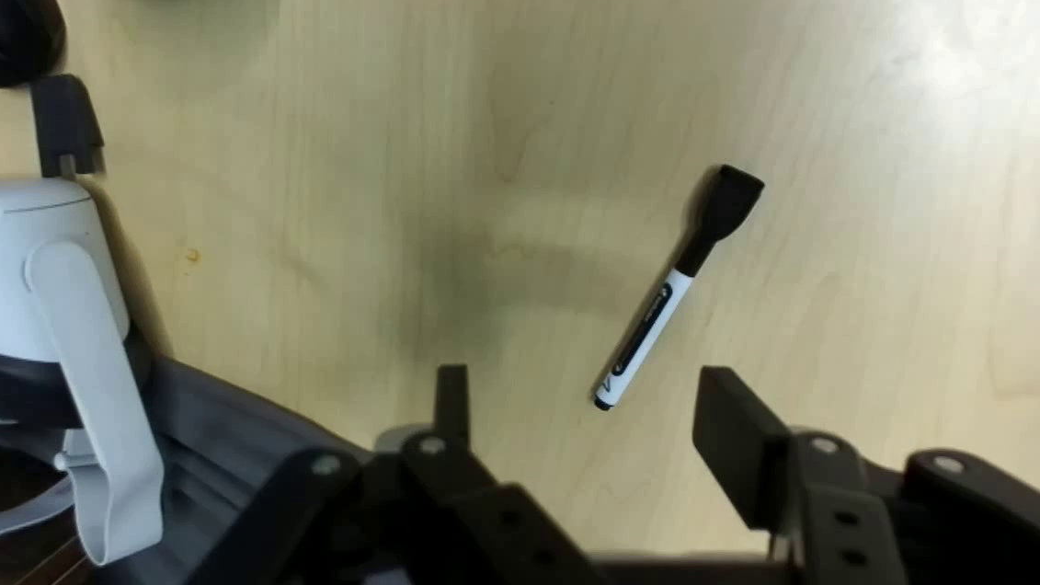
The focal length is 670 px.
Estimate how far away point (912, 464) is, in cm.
11.7
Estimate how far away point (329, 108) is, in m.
0.326
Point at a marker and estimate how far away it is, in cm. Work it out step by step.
Position in the image: (662, 308)
Opposite edges: (615, 405), (745, 172)
Apparent size = √((745 - 615)² + (405 - 172)²) = 267 px
True size ≈ 12.4 cm
Distance from the camera = focal length · true size / apparent size = 670 · 12.4 / 267 = 31.1 cm
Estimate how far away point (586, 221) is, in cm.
31.5
